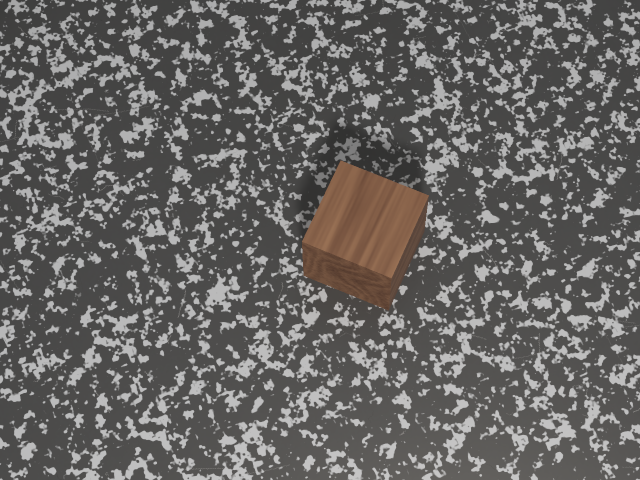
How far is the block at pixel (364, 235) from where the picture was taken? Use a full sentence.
The scene depth at the block at pixel (364, 235) is 0.81 meters.
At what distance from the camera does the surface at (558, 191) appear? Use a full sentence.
The surface at (558, 191) appears at a camera distance of 0.87 meters.
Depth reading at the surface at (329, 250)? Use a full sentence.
As far as I can tell, the surface at (329, 250) is 0.81 meters from the camera.
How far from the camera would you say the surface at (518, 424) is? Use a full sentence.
As far as I can tell, the surface at (518, 424) is 0.82 meters from the camera.
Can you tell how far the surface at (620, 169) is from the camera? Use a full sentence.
The estimated depth of the surface at (620, 169) from the camera is 0.87 meters.
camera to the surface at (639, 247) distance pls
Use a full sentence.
The scene depth at the surface at (639, 247) is 0.86 meters.
